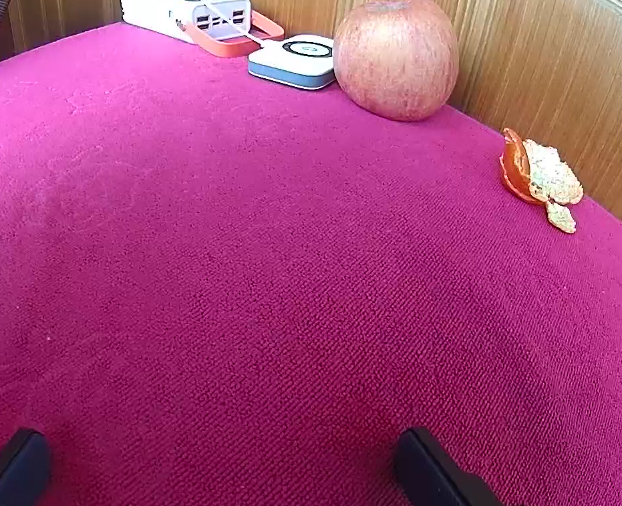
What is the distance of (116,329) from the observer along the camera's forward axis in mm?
121

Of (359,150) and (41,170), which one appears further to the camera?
(359,150)

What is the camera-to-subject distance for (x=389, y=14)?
21.3 cm

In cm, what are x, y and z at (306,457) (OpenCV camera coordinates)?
(0.0, 5.6, 10.4)

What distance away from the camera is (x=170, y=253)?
14.7cm

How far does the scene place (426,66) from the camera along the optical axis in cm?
21.6

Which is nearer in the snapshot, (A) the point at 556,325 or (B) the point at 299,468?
(B) the point at 299,468

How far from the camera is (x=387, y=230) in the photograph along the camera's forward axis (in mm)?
175

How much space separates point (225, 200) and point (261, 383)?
0.086 m

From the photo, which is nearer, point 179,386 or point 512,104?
point 179,386

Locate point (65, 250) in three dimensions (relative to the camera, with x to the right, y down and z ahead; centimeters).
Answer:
(-9.4, -0.3, 14.0)

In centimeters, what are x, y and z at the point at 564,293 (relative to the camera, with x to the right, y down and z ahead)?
(12.4, 1.4, 17.2)

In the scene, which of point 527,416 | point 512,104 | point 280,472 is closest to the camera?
point 280,472

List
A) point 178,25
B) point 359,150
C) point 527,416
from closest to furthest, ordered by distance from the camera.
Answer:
point 527,416, point 359,150, point 178,25

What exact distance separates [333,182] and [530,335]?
111 millimetres

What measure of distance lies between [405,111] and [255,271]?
0.504 feet

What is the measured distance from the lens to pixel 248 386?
0.116 metres

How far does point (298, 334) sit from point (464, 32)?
0.266m

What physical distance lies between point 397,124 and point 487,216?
0.087 meters

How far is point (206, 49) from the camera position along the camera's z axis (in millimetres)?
301

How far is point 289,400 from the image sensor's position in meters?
0.116

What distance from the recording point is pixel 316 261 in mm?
156

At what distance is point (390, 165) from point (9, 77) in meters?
0.313
